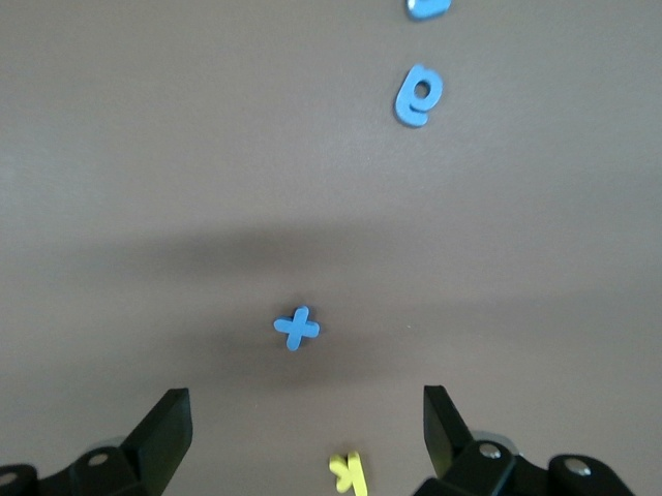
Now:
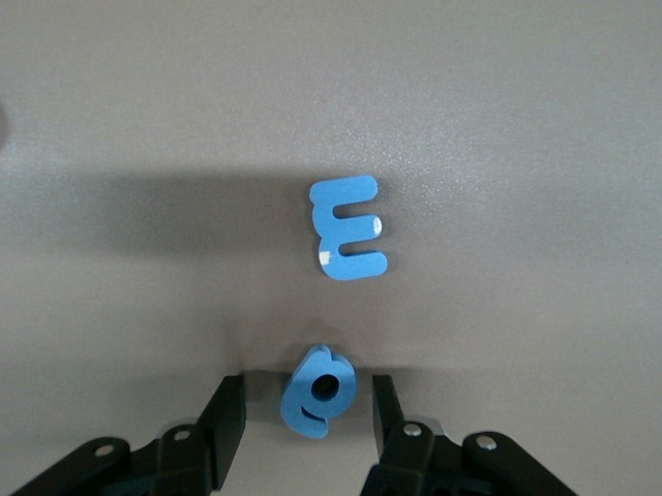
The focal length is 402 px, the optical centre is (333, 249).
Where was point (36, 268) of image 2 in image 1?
[239, 45]
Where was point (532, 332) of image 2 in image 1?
[548, 40]
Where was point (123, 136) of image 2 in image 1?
out of view
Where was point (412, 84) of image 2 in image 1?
out of view
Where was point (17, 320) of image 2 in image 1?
[230, 81]
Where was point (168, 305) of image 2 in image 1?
[318, 57]
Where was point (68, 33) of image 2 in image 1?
out of view
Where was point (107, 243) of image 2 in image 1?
[278, 23]
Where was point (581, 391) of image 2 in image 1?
[587, 77]
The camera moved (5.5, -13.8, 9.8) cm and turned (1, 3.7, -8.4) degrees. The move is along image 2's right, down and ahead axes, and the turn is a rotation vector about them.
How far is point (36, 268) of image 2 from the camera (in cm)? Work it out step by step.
Same point in image 1: (239, 45)
Lens distortion: small
With the camera's turn undone = (239, 45) rotated by (-1, -3.7, 8.4) degrees = (243, 37)
Parallax in y = 37 - 268 = -231 px
Pixels from centre = 37 - 249 = -212 px
Depth = (focal length * move down - pixels from centre * move ahead) / parallax = (402 * (-13.8) - (-212) * 9.8) / (-231) = (-5547.6 - (-2077.6)) / (-231) = -3470 / (-231) = 15.0 cm
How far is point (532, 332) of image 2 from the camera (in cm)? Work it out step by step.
Same point in image 1: (548, 40)
Lens distortion: small
With the camera's turn undone = (548, 40) rotated by (-1, -3.7, 8.4) degrees = (540, 86)
Parallax in y = 86 - 332 = -246 px
Pixels from centre = 86 - 249 = -163 px
Depth = (focal length * move down - pixels from centre * move ahead) / parallax = (402 * (-13.8) - (-163) * 9.8) / (-246) = (-5547.6 - (-1597.4)) / (-246) = -3950.2 / (-246) = 16.1 cm
